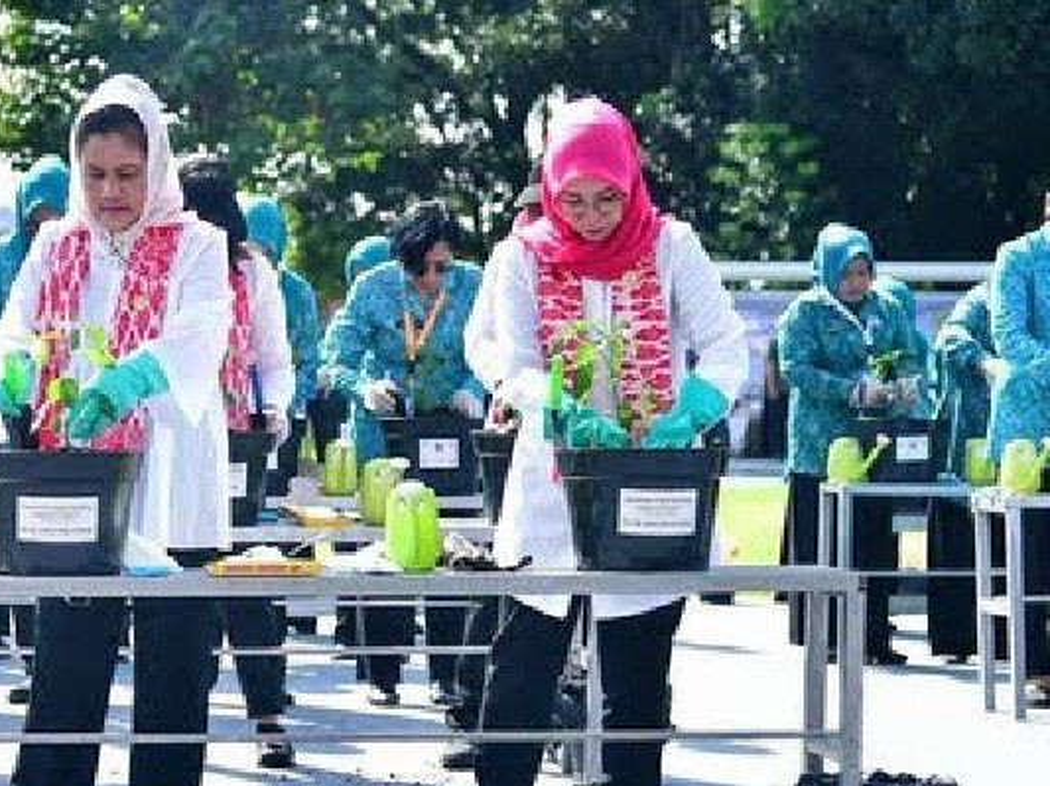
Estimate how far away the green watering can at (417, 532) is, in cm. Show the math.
Opposite edges: (412, 479), (411, 573)
True size ≈ 18.5 cm
Apparent size = √((412 - 411)² + (573 - 479)²) = 94 px
Focal length ≈ 3180 px
Distance from the camera = focal length · true size / apparent size = 3180 · 18.5 / 94 = 625.9 cm
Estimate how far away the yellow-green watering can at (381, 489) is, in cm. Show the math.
Opposite edges: (390, 457), (367, 524)
True size ≈ 20.7 cm
Apparent size = √((390 - 367)² + (524 - 457)²) = 71 px
Distance from the camera = focal length · true size / apparent size = 3180 · 20.7 / 71 = 927.1 cm
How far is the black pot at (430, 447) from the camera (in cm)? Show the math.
Opposite edges: (385, 452), (476, 452)
True size ≈ 31.0 cm
Apparent size = 476 - 385 = 91 px
Distance from the camera = focal length · true size / apparent size = 3180 · 31.0 / 91 = 1083.3 cm
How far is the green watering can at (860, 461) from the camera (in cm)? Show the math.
Opposite edges: (828, 447), (888, 447)
True size ≈ 22.5 cm
Apparent size = 888 - 828 = 60 px
Distance from the camera = focal length · true size / apparent size = 3180 · 22.5 / 60 = 1192.5 cm
